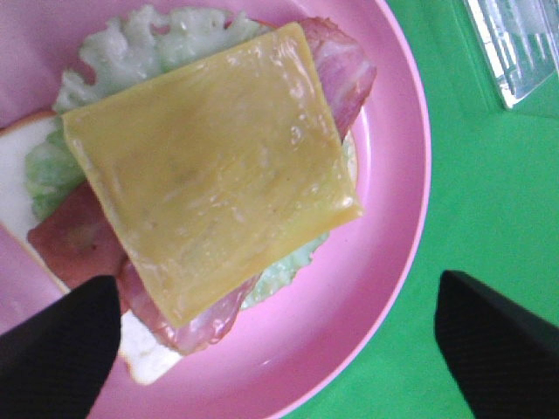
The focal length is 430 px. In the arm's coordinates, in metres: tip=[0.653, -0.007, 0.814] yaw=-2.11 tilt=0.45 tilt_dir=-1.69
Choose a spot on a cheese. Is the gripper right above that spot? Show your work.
Cheese: pixel (212, 161)
Where the gripper would land: (226, 252)
Offset right in the image ≈ -0.006 m
Offset up in the image ≈ 0.035 m
Image right, in the arm's axes = (cos(yaw), sin(yaw)) = (cos(-2.11), sin(-2.11)) = (-0.513, -0.858)
Image up, in the arm's axes = (-sin(yaw), cos(yaw)) = (0.858, -0.513)
Move = offset right × image right + offset up × image up = -0.006 × (-0.513, -0.858) + 0.035 × (0.858, -0.513) = (0.033, -0.013) m
Goal = tip + move = (0.653, -0.007) + (0.033, -0.013) = (0.686, -0.020) m
Distance to move = √(0.033² + (-0.013)²) = 0.035 m
Lined up (within 0.02 m)? 0.035 ≥ 0.02, so no
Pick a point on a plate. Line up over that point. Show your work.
Plate: pixel (288, 345)
Where the gripper would land: (226, 252)
Offset right in the image ≈ 0.035 m
Offset up in the image ≈ -0.055 m
Image right, in the arm's axes = (cos(yaw), sin(yaw)) = (cos(-2.11), sin(-2.11)) = (-0.513, -0.858)
Image up, in the arm's axes = (-sin(yaw), cos(yaw)) = (0.858, -0.513)
Move = offset right × image right + offset up × image up = 0.035 × (-0.513, -0.858) + (-0.055) × (0.858, -0.513) = (-0.065, -0.002) m
Goal = tip + move = (0.653, -0.007) + (-0.065, -0.002) = (0.588, -0.009) m
Distance to move = √((-0.065)² + (-0.002)²) = 0.065 m
Lined up before moving (within 0.02 m)? 0.065 ≥ 0.02, so no
